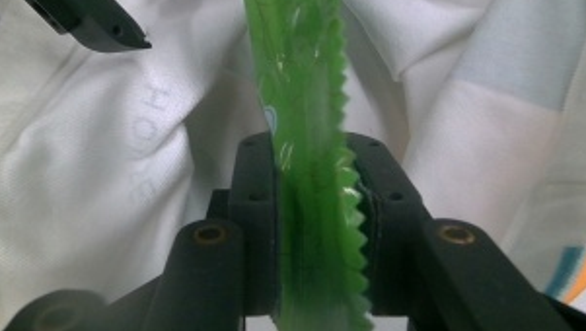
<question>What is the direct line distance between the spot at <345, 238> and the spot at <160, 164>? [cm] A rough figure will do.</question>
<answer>about 10 centimetres</answer>
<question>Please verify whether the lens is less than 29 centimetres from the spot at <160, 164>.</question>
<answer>yes</answer>
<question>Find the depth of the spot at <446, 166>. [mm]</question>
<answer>about 174 millimetres</answer>
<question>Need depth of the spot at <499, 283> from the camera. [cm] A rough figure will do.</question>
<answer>about 6 centimetres</answer>
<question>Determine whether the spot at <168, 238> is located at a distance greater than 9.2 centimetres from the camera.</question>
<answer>yes</answer>
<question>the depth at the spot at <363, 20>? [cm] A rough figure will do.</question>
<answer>about 21 centimetres</answer>
